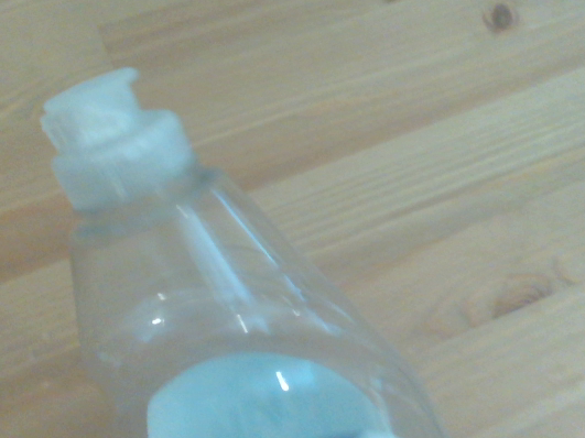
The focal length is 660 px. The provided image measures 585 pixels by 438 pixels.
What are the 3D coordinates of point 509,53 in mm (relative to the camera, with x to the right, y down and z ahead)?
(126, -97, 393)

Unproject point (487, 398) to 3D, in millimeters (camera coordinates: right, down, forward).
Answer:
(89, 83, 310)

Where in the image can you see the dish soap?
(227, 326)

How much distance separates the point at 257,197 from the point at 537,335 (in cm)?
15.2

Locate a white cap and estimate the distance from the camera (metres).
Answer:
(112,144), 0.339 metres

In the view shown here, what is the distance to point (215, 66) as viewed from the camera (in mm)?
376

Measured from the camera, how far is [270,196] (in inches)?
13.59

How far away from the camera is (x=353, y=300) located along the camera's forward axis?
0.325m

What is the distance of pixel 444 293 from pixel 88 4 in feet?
0.846

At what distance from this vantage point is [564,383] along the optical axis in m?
0.315

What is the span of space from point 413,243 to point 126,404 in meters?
0.158

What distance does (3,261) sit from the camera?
322mm

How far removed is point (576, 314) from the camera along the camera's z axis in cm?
33.0

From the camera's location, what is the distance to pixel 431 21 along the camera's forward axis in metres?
0.398

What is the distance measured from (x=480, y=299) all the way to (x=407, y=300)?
0.119 ft

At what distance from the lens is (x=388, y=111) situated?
37.1 centimetres
